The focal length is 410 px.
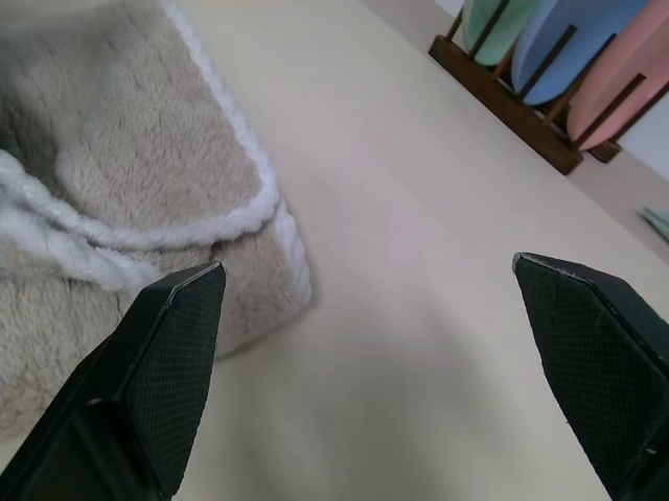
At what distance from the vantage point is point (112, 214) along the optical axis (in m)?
0.159

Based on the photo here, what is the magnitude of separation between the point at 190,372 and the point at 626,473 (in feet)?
0.247

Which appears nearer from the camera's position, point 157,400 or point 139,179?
point 157,400

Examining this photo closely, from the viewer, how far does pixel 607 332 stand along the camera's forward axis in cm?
6.8

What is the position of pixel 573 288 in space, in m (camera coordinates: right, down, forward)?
(0.047, 0.007, 0.078)

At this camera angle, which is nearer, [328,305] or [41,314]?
[41,314]

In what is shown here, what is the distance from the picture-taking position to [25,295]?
13.2 centimetres

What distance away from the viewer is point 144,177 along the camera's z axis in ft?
0.585

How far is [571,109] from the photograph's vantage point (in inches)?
14.52

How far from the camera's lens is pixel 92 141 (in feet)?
0.589

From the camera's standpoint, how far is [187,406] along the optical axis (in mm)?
76

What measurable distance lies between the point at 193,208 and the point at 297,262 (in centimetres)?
5.1

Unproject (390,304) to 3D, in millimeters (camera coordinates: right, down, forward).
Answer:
(29, 26, 198)

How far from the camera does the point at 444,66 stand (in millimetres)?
449

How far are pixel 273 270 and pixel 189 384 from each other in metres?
0.104

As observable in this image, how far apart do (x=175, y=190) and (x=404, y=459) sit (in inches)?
5.64

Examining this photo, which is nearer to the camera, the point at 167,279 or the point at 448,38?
the point at 167,279

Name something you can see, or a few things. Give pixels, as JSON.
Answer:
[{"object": "towel", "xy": [115, 137]}]
